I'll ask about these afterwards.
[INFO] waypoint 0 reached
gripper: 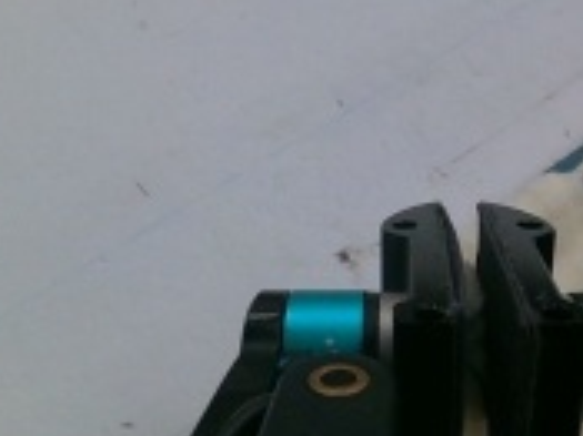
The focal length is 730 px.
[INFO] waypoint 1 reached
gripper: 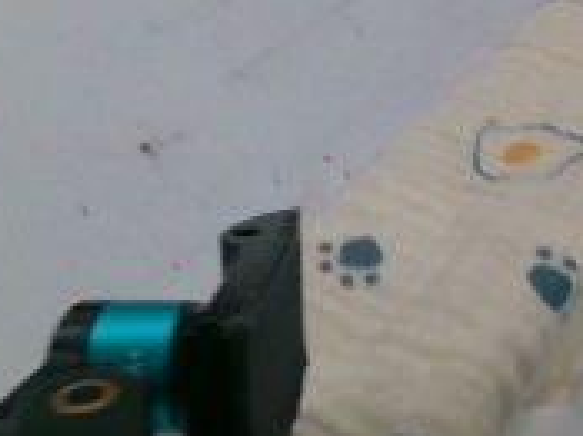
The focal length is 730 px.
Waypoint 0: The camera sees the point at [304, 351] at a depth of 0.08 m.
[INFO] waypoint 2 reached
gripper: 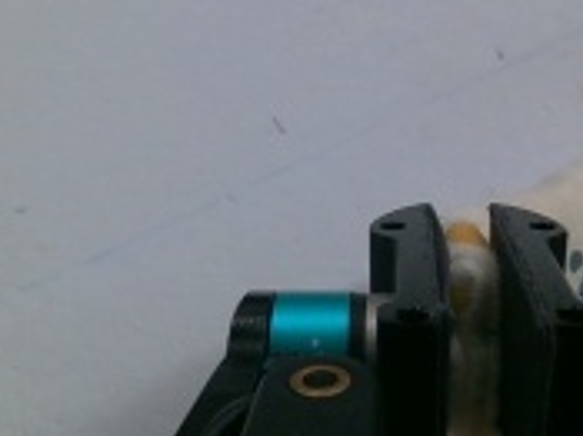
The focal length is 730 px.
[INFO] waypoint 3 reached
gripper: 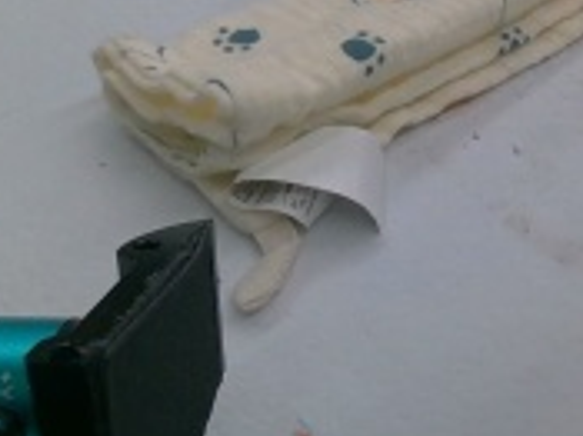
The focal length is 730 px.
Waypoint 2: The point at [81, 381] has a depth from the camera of 0.14 m.
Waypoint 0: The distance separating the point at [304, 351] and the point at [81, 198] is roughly 0.13 m.
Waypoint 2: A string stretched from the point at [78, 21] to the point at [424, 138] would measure 0.10 m.
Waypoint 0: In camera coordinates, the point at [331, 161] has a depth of 0.21 m.
